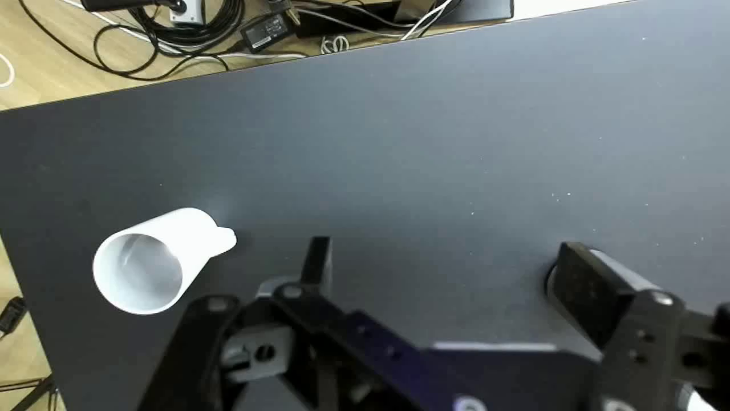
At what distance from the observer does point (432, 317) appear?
21.85 inches

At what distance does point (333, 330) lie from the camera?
0.303 ft

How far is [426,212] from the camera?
52.2 cm

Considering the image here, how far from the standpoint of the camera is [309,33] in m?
1.354

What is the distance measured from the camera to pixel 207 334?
0.316 feet

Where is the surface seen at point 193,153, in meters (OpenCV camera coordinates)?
(-0.205, -0.064, 0.496)

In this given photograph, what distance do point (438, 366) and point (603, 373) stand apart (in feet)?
0.100

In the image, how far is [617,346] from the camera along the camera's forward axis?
8.9 cm

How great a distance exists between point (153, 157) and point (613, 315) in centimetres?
50.2

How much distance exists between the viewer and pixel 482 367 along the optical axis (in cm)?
9.0

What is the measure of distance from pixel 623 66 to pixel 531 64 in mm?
109

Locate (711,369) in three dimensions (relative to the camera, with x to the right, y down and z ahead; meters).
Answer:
(0.093, 0.044, 0.113)

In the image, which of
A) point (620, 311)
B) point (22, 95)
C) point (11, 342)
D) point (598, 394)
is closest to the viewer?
point (598, 394)

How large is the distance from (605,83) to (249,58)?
3.881ft

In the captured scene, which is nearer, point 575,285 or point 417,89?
point 575,285

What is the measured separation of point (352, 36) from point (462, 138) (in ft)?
3.251

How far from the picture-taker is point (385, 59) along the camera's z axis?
0.480m

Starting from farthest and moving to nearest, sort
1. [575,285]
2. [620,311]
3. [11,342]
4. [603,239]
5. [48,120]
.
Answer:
[11,342] → [603,239] → [48,120] → [575,285] → [620,311]

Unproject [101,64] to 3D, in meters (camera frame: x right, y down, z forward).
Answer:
(-0.909, -0.492, 1.437)

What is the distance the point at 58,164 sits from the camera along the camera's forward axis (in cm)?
49.3

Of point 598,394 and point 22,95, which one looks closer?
point 598,394

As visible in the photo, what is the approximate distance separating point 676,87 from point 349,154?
15.61 inches

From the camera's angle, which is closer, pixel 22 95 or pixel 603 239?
pixel 603 239
